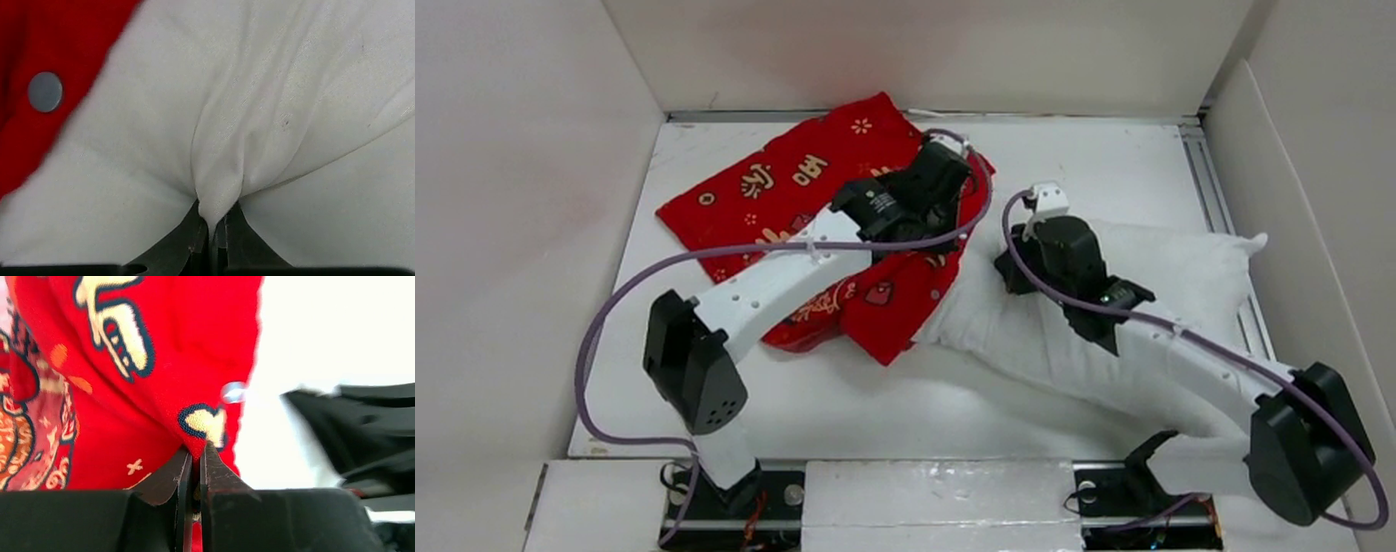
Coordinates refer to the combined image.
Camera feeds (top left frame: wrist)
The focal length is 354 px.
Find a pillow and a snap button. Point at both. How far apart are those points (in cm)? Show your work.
Pillow: pixel (301, 73), depth ≈ 15.0 cm
Snap button: pixel (45, 92), depth ≈ 14.8 cm
Gap across the image ≈ 10.9 cm
Depth gap = 15.0 − 14.8 = 0.2 cm
Total distance = √(gap across the image² + depth gap²) = √(10.9² + 0.2²) = 10.9 cm
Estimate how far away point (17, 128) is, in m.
0.149
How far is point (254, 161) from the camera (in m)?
0.147
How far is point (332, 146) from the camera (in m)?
0.157
